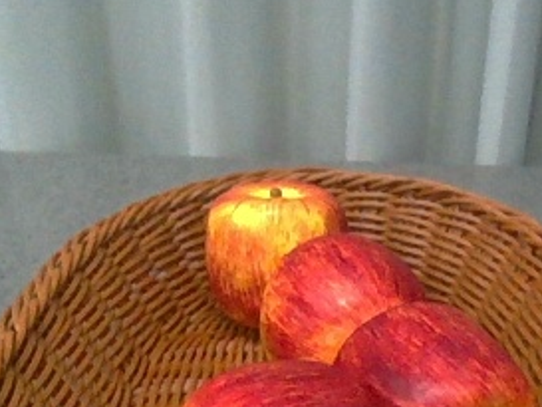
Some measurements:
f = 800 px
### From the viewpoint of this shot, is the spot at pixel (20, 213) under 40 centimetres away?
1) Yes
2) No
2

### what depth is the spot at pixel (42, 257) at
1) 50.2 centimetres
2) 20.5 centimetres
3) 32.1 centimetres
1

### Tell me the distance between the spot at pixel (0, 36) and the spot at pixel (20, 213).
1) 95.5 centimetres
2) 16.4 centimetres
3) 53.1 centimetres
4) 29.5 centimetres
2

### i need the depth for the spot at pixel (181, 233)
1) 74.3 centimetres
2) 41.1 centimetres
2

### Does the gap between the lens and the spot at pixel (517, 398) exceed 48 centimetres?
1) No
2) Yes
1

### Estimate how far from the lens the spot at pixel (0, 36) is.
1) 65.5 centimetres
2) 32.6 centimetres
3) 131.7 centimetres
1

